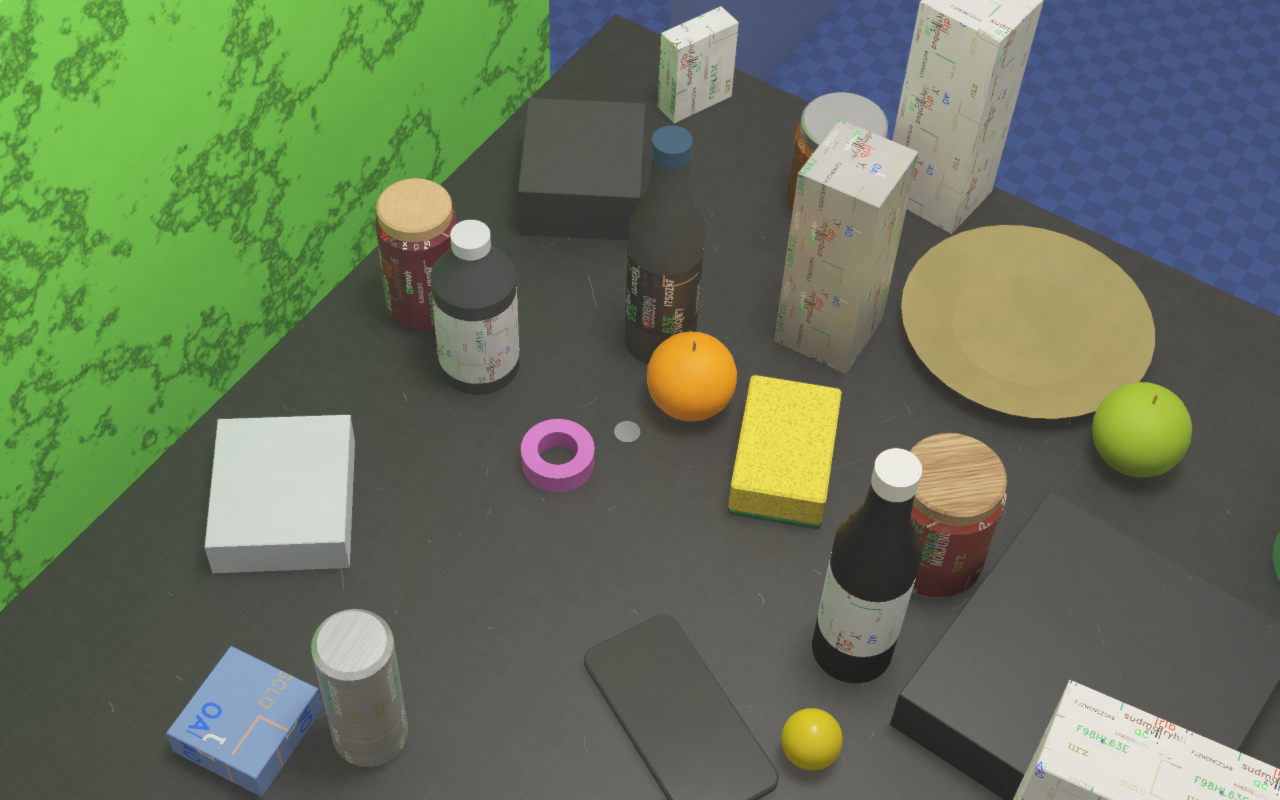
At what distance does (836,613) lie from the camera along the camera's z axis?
120.6 cm

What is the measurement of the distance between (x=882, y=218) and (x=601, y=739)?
1.444 ft

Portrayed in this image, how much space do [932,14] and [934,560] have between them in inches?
17.60

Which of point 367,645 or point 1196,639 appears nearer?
point 367,645

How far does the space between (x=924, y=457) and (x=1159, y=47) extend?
194.4cm

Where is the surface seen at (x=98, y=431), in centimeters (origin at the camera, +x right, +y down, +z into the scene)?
(-45.1, 2.6, 144.0)

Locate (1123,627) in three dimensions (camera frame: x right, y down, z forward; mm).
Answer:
(348, 164, 1245)

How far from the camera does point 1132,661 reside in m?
1.229

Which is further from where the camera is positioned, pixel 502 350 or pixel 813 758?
pixel 502 350

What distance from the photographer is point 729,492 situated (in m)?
1.365

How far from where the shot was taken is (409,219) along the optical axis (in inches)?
53.69

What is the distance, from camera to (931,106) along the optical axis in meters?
1.458

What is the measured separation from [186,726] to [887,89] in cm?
196.8

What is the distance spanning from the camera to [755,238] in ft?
5.026

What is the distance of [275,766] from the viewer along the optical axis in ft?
3.932

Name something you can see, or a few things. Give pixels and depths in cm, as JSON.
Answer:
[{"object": "bottle", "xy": [870, 575], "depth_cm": 115.3}]

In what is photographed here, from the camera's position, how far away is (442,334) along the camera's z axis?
54.05 inches

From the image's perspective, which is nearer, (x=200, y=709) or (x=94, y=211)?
(x=200, y=709)
